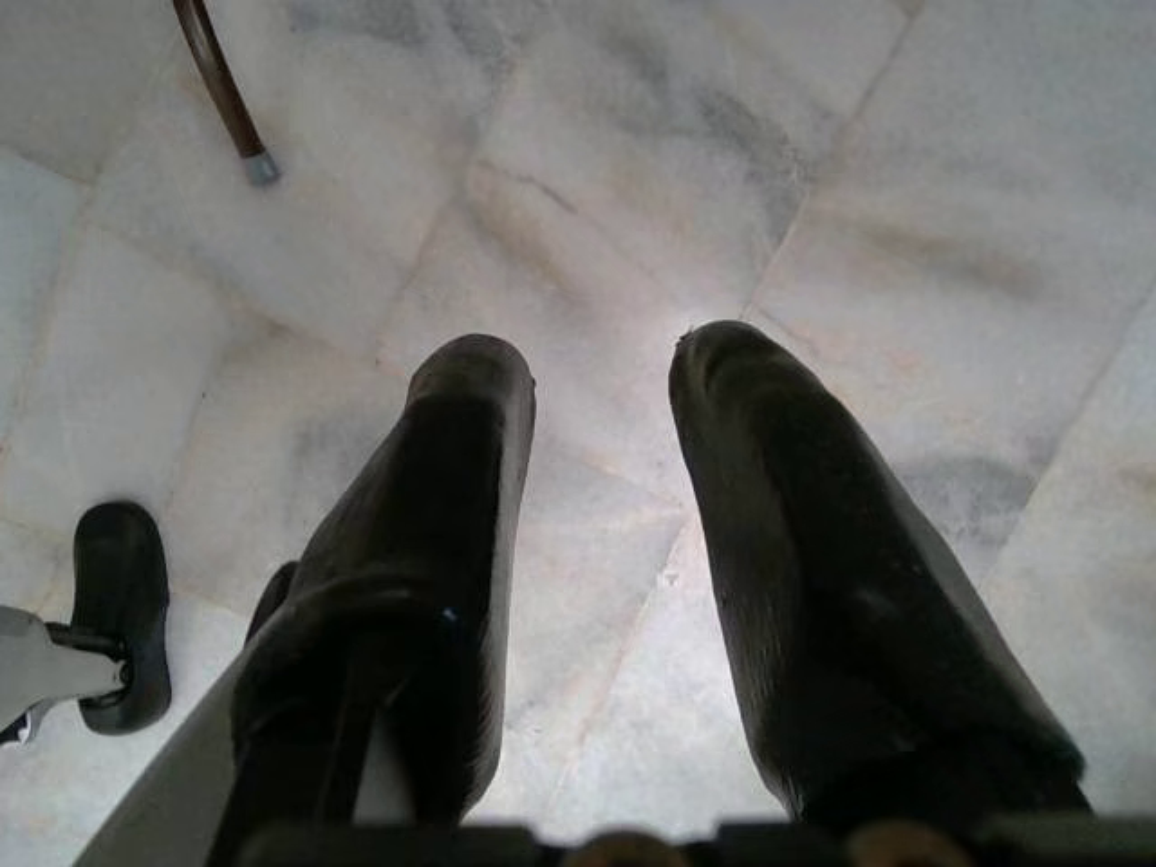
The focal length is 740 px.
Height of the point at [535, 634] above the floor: 0.0 cm
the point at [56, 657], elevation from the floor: 10.5 cm
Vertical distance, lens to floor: 65.3 cm
